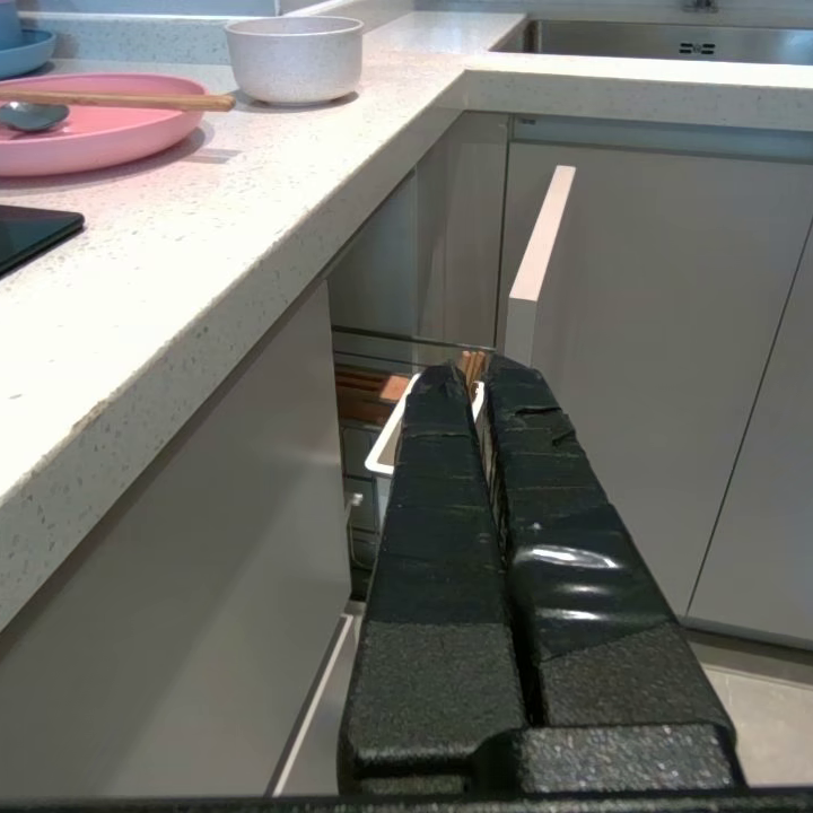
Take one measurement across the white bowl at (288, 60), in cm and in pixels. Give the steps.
True size ≈ 10.3 cm
Edge pixels: (230, 60), (361, 60)
Size in pixels = 361 - 230 = 131 px
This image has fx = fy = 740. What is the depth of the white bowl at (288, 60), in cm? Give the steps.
Depth = focal length · true size / size in pixels = 740 · 10.3 / 131 = 58.2 cm
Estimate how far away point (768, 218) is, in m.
0.732
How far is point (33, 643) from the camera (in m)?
0.260
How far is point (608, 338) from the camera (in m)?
0.853
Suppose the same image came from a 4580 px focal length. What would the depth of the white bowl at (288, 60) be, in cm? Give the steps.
Depth = focal length · true size / size in pixels = 4580 · 10.3 / 131 = 360.1 cm
